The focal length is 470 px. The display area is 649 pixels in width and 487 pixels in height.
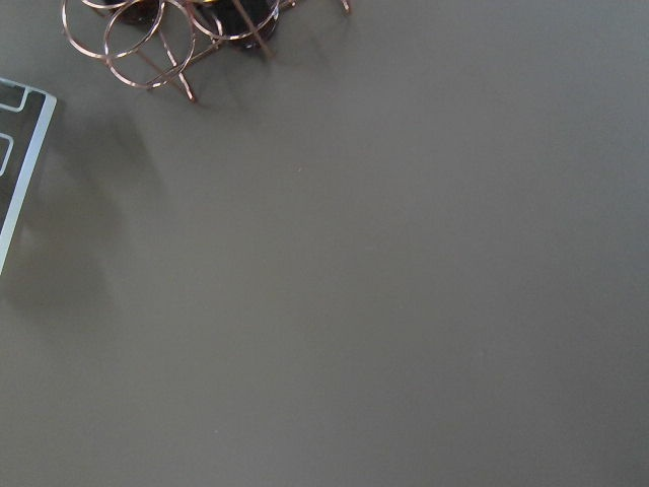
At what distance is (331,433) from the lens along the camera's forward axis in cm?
42.3

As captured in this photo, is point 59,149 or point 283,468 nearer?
point 283,468

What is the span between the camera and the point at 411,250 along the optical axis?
0.429m

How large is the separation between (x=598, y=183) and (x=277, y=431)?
362 millimetres

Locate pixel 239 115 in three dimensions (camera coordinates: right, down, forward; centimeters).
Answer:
(-8.3, -12.8, 46.1)

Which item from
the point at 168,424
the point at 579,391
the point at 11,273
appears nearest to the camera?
the point at 579,391

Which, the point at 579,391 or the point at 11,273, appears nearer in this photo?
the point at 579,391

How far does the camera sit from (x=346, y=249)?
1.432ft

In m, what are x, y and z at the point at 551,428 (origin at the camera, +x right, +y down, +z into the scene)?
(0.193, 0.156, 0.401)

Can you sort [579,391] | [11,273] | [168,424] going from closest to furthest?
[579,391], [168,424], [11,273]

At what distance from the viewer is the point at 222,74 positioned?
0.467m

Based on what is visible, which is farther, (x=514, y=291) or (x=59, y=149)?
(x=59, y=149)

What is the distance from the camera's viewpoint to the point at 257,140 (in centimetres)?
45.6

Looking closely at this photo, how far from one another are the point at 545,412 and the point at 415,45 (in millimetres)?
351

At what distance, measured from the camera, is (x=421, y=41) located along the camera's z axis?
446 millimetres

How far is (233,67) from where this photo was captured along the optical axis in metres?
0.466

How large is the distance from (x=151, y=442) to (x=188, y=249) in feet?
0.606

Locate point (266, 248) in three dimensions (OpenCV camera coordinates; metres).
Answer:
(-0.056, 0.002, 0.446)

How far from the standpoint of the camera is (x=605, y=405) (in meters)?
0.398

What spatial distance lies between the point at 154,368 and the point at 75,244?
14.8 centimetres

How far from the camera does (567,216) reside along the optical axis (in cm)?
41.5

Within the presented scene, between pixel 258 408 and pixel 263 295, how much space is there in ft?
0.337

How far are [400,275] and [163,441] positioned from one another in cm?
26.9
